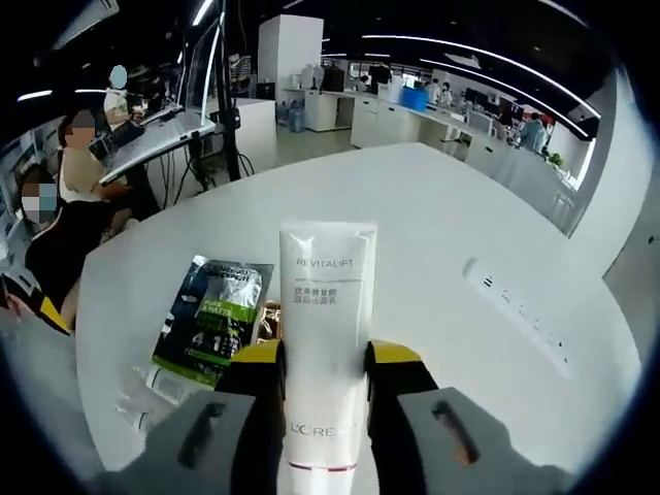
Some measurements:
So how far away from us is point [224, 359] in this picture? Around 17.4 centimetres.
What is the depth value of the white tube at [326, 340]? Maybe 10.0 centimetres.
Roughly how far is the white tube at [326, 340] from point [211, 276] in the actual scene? Roughly 20.5 centimetres in a straight line.
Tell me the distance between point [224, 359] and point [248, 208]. roughly 25.9 centimetres
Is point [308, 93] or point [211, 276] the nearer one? Looks like point [211, 276].
